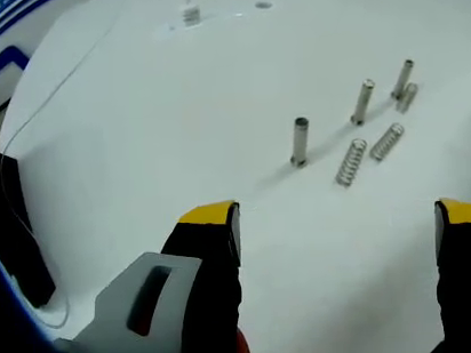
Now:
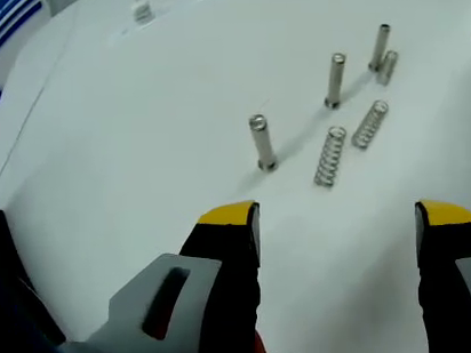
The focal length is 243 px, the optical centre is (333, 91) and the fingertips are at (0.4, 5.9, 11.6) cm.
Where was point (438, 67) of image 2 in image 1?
[452, 101]
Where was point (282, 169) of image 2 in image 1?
[310, 167]
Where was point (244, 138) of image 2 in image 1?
[281, 137]
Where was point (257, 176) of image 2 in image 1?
[288, 170]
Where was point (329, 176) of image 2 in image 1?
[349, 177]
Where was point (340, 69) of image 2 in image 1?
[368, 92]
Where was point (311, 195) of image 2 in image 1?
[332, 193]
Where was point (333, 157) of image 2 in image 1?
[353, 163]
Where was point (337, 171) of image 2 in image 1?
[355, 174]
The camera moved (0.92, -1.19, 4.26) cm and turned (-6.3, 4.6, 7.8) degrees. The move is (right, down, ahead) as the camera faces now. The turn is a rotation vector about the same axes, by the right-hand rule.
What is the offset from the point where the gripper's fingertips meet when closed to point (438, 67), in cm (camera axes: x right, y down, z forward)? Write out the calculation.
Match in image 1: (452, 101)
Lens distortion: too large to triangulate
Estimated depth ≈ 30.6 cm
Right of the camera ≈ 14.2 cm
Down from the camera ≈ -3.2 cm
Offset = (right, down, depth) - fingertips = (14.2, -3.2, 30.6) - (0.4, 5.9, 11.6) = (13.8, -9.1, 19.0) cm
Would closing now pinch that exact spot? no
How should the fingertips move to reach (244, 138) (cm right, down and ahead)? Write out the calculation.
Match in image 1: (281, 137)
Lens distortion: too large to triangulate
Estimated depth ≈ 20.2 cm
Right of the camera ≈ -7.9 cm
Down from the camera ≈ 4.2 cm
Offset = (right, down, depth) - fingertips = (-7.9, 4.2, 20.2) - (0.4, 5.9, 11.6) = (-8.3, -1.7, 8.6) cm
Would closing now pinch that exact spot? no
